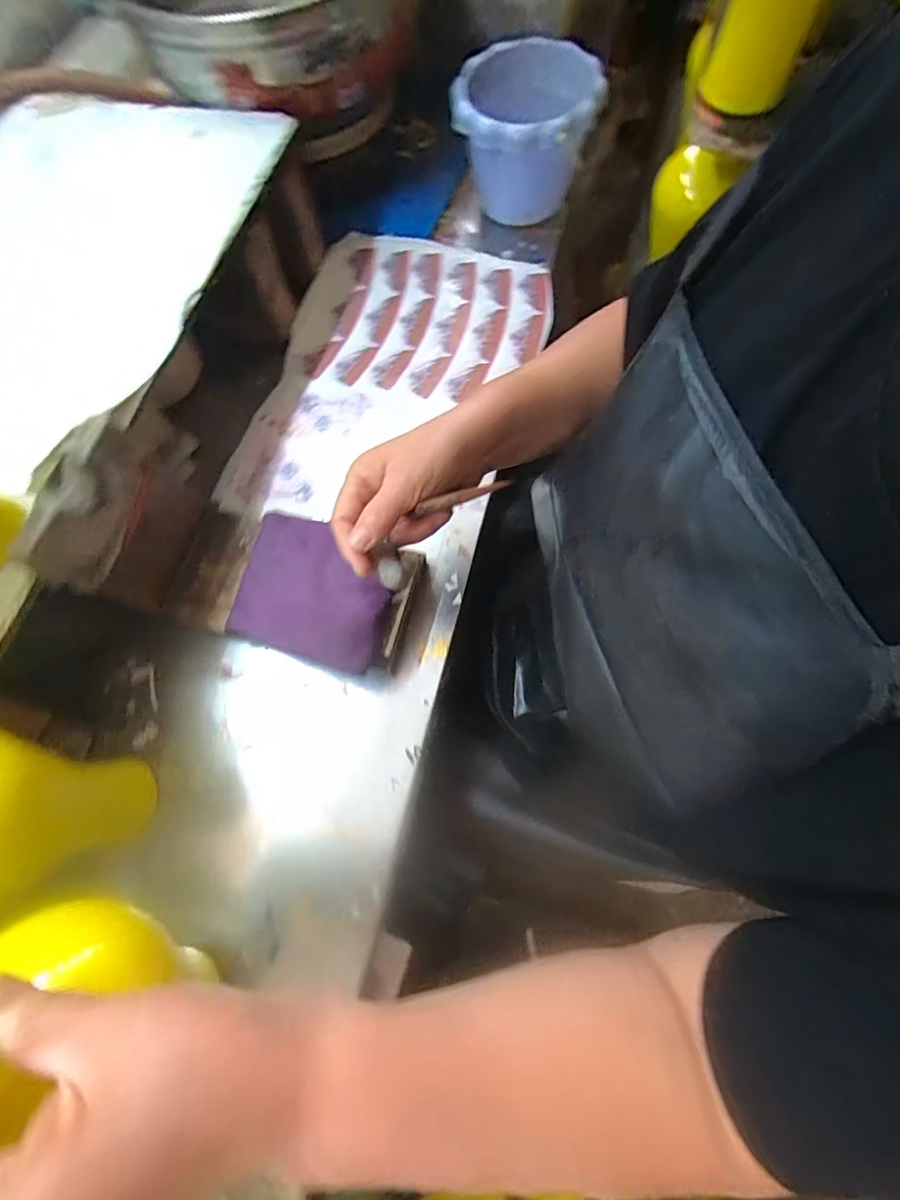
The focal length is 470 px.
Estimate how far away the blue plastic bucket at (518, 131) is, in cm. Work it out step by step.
Edges: (528, 35), (527, 227)
True size ≈ 23.1 cm
Size in the image = √((528 - 527)² + (227 - 35)²) = 192 px
Depth = focal length · true size / size in the image = 470 · 23.1 / 192 = 56.5 cm
